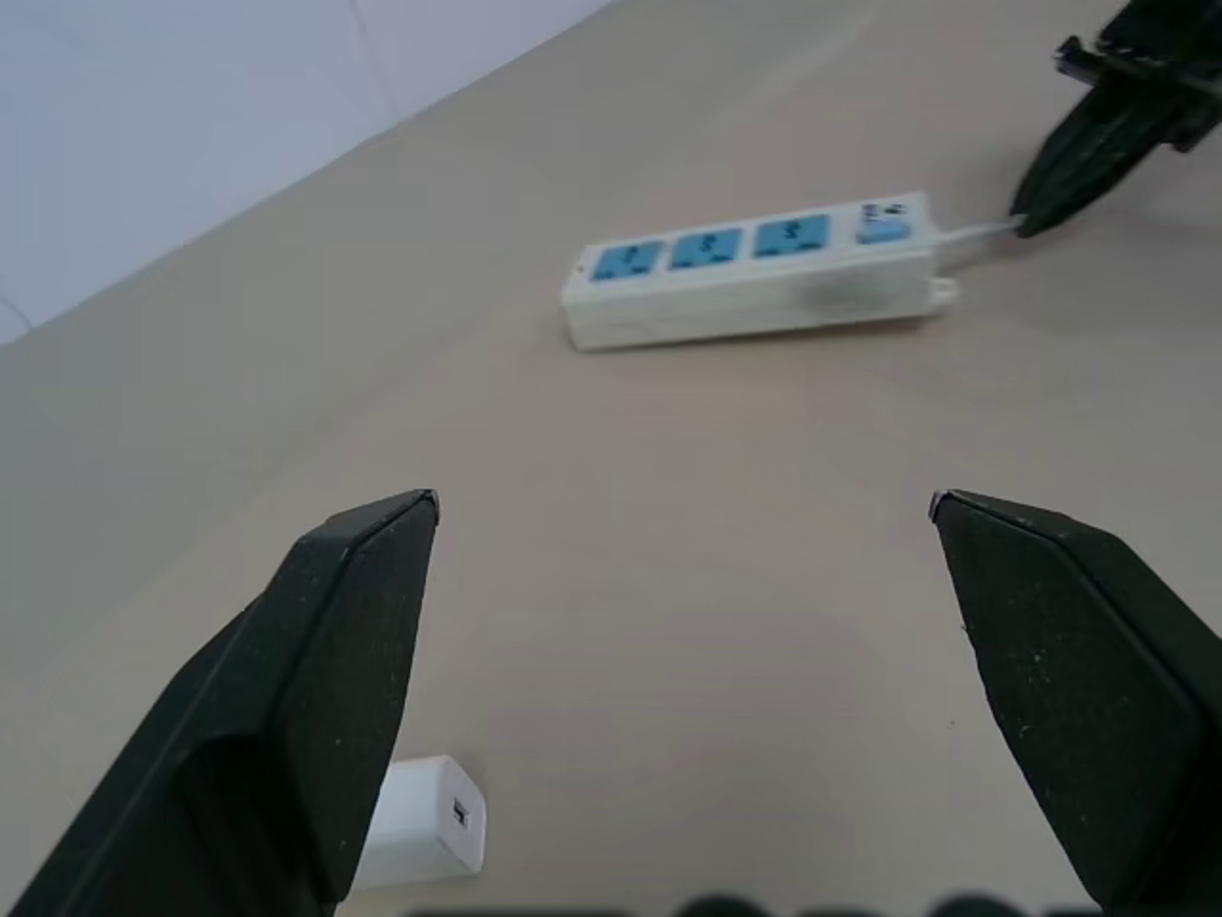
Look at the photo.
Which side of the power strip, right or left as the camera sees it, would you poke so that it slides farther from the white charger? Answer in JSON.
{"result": "left"}
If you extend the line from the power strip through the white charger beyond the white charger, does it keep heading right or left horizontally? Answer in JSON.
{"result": "left"}
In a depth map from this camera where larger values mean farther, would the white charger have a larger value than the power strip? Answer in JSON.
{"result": "no"}
